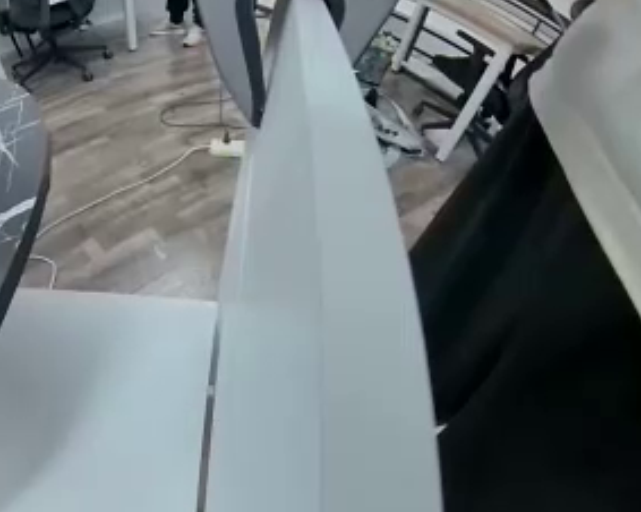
Depth difference? the point at <46, 146> vs. the point at <411, 338>. Answer: around 192mm
I'd like to know which is nearer the camera: the point at <336, 277> or the point at <28, 137>. Answer: the point at <336, 277>
what is distance of the point at <207, 94> to the camera Answer: around 1852mm
Which is the more faraway one, the point at <171, 304> or the point at <107, 508>? Answer: the point at <171, 304>
Estimate the real-world distance between the point at <336, 277> and the point at <411, 338>. Answer: around 20mm
